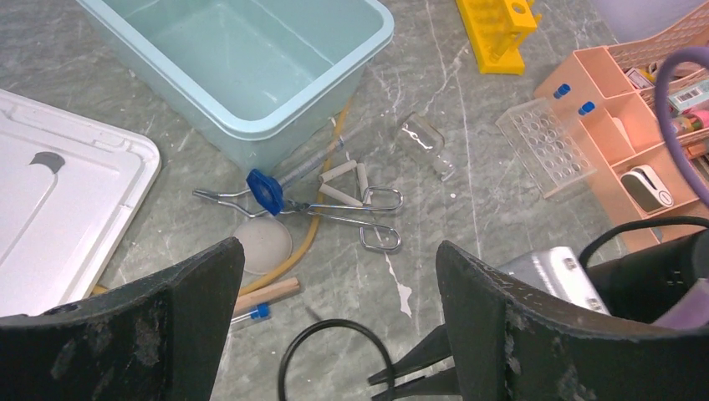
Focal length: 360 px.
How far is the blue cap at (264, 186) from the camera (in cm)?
37.4
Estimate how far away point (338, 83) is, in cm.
32.8
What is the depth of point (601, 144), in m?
0.512
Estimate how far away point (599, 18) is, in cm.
69.7
